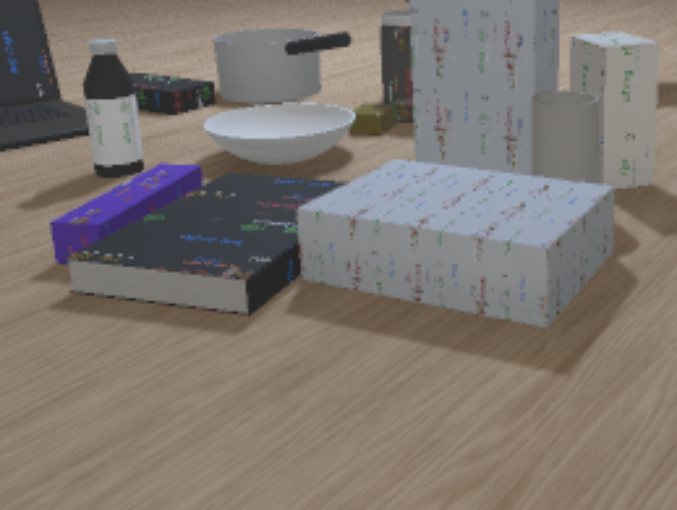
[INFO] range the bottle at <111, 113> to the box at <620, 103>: 57.7 centimeters
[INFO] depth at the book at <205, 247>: 78.2 centimeters
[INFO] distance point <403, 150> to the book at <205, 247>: 42.6 centimeters
